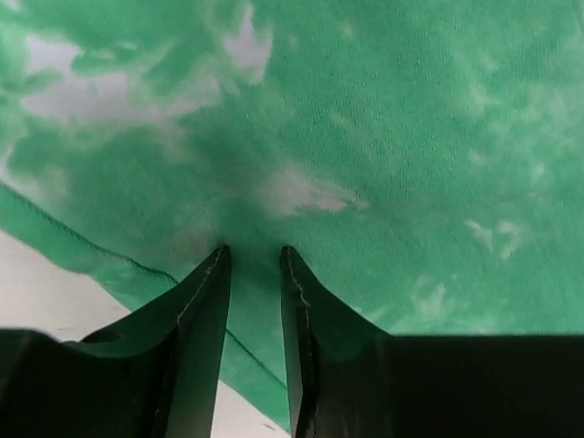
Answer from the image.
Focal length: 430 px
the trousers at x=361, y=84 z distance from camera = 13.0 cm
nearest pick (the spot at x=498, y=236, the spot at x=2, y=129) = the spot at x=2, y=129
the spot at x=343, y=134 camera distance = 13.6 cm
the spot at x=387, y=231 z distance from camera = 15.5 cm
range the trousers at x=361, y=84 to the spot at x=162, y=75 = 6.0 cm
